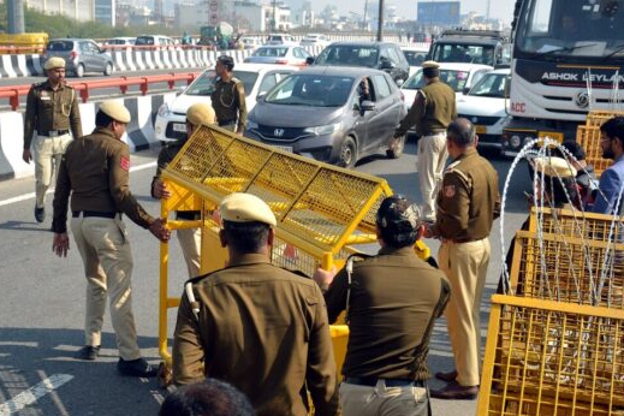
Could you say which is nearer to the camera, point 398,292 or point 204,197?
point 398,292

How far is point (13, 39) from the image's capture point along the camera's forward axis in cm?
4198

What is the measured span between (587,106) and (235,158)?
8683 mm

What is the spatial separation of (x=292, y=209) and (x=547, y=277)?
1501mm

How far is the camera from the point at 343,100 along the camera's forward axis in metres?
15.0

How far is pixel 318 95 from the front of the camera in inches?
599

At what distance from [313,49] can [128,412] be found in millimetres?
41664

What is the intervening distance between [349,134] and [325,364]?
11.2 metres

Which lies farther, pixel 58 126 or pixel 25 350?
pixel 58 126

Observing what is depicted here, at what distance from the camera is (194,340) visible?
3468 mm

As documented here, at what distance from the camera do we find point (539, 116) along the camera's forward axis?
13.9 m

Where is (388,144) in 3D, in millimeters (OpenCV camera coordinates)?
(1380, -1132, 16491)

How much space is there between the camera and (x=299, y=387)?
3626 millimetres

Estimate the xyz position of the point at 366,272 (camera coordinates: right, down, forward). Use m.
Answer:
(0.24, 0.28, 4.01)

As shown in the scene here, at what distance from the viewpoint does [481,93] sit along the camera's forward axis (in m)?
18.4

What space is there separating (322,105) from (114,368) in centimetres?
898

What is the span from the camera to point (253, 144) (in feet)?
20.2

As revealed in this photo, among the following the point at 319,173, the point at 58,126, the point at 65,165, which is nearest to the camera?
the point at 319,173

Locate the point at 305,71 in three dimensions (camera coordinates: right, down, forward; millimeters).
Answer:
(-104, -2361, 15923)

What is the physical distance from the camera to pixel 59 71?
10266 millimetres

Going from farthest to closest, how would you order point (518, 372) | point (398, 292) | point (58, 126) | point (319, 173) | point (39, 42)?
point (39, 42) > point (58, 126) > point (319, 173) > point (398, 292) > point (518, 372)

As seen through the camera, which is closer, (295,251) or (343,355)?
(343,355)

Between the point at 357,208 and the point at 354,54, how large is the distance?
1941 centimetres
